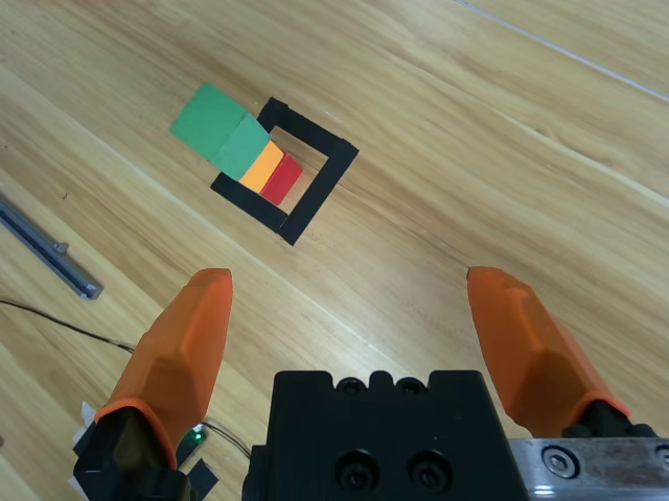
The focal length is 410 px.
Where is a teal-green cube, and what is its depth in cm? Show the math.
Pixel: (210, 119)
Endpoints: (189, 147), (227, 96)
Size in the image = √((227 - 189)² + (147 - 96)²) = 64 px
Actual size ≈ 3.9 cm
Distance = focal length · actual size / size in the image = 410 · 3.9 / 64 = 25.0 cm
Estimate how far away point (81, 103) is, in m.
0.432
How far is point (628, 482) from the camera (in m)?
0.069
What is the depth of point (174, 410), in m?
0.098
